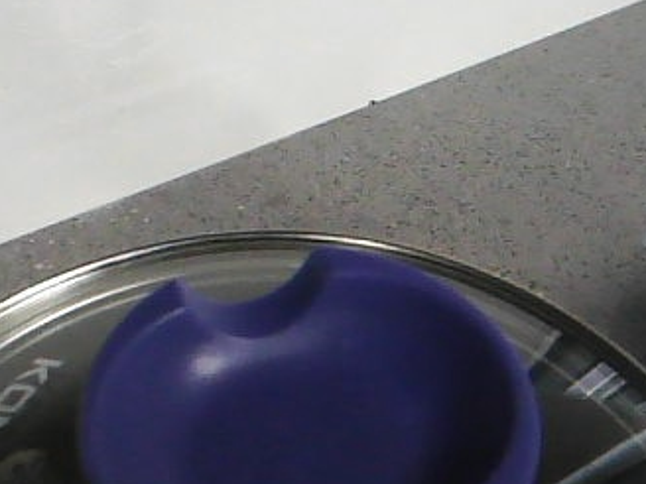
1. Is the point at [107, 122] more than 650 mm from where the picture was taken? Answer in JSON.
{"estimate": false}
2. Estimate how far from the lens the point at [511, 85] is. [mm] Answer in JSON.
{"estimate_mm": 541}
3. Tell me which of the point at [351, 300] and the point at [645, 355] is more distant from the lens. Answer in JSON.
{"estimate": "point at [645, 355]"}
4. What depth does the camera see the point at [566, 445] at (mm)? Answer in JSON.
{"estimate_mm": 185}
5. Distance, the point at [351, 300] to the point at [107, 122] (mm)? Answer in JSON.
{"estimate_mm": 295}
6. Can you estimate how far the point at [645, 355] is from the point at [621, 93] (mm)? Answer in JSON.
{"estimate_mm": 202}
